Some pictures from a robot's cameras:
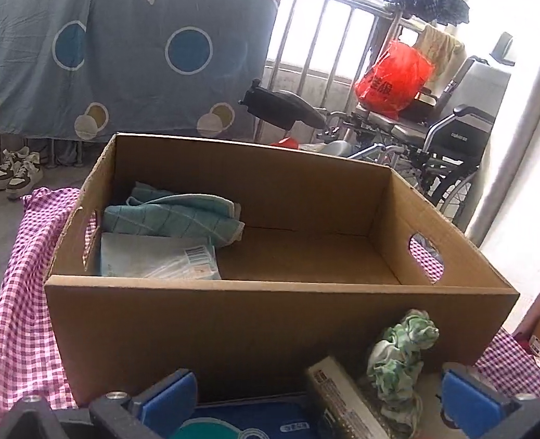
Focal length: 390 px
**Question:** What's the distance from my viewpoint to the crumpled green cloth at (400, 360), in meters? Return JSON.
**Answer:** {"value_m": 0.219}

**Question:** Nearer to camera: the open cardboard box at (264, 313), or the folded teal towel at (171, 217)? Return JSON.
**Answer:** {"value": "open cardboard box"}

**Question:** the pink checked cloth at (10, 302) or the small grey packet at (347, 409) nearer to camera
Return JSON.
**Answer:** {"value": "small grey packet"}

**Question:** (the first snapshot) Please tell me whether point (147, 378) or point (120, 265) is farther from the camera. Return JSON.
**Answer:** {"value": "point (120, 265)"}

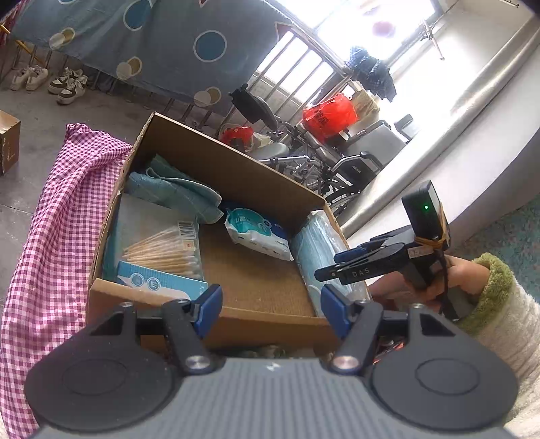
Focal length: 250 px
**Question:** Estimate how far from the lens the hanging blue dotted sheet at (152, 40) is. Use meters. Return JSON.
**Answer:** {"value_m": 1.065}

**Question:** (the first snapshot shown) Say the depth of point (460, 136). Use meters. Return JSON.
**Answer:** {"value_m": 1.278}

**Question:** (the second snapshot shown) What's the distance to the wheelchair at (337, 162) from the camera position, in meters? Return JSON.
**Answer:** {"value_m": 1.272}

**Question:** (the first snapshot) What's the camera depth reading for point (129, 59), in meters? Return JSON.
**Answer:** {"value_m": 1.526}

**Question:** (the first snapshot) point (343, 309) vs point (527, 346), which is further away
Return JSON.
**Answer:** {"value": "point (527, 346)"}

